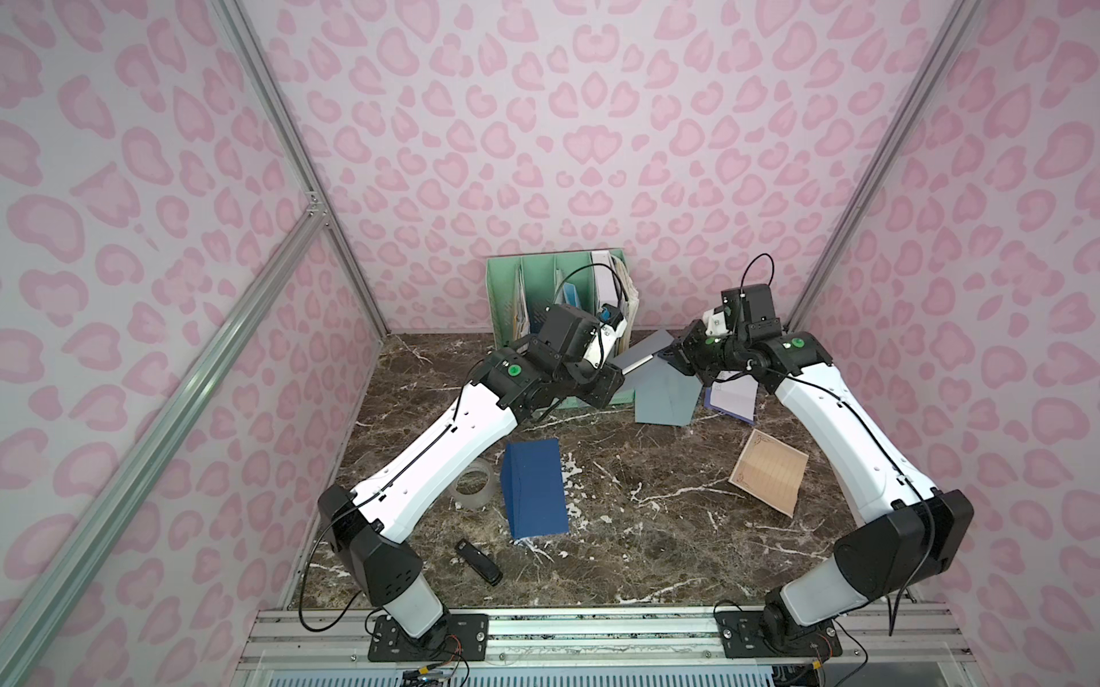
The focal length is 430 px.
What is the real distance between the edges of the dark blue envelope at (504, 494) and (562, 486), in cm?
12.7
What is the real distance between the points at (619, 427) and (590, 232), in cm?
48.0
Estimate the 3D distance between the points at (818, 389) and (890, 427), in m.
0.580
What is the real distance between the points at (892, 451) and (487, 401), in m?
0.444
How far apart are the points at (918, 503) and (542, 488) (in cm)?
65.9
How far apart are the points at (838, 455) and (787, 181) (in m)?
0.710
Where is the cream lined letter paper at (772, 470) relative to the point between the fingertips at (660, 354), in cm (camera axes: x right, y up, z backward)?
28.3, -25.6, -16.1
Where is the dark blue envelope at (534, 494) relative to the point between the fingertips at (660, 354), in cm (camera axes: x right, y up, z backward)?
-24.3, -29.9, -12.7
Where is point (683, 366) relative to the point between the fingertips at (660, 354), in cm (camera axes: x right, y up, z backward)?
2.1, -2.3, 7.8
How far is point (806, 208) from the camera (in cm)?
99.8
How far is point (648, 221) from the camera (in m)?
1.028
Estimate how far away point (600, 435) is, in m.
1.017
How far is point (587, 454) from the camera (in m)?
0.984
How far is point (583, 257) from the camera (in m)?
1.024
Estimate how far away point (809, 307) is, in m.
1.181
